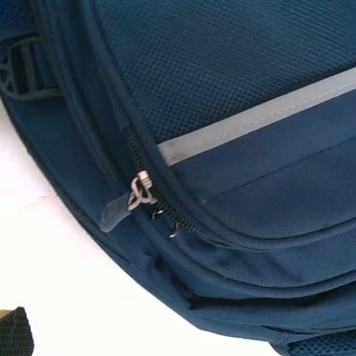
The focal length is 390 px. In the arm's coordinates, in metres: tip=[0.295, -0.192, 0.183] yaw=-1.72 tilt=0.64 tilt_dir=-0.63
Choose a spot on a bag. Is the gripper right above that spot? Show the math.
Bag: pixel (292, 96)
Where the gripper would land: (151, 278)
Error right in the image ≈ 0.050 m
Error up in the image ≈ 0.078 m
Image right, in the arm's axes = (cos(yaw), sin(yaw)) = (cos(-1.72), sin(-1.72)) = (-0.149, -0.989)
Image up, in the arm's axes = (-sin(yaw), cos(yaw)) = (0.989, -0.149)
Move = error right × image right + error up × image up = 0.050 × (-0.149, -0.989) + 0.078 × (0.989, -0.149) = (0.070, -0.061) m
Goal = tip + move = (0.295, -0.192) + (0.070, -0.061) = (0.365, -0.253) m
Length of the move = √(0.070² + (-0.061)²) = 0.093 m
Lined up (within 0.02 m)? 0.093 ≥ 0.02, so no
